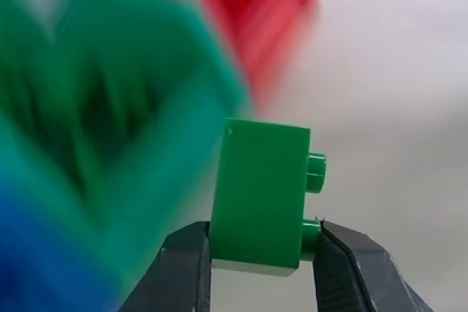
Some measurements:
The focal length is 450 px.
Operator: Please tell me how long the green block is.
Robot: Roughly 3.2 cm
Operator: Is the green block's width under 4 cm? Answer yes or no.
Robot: Yes
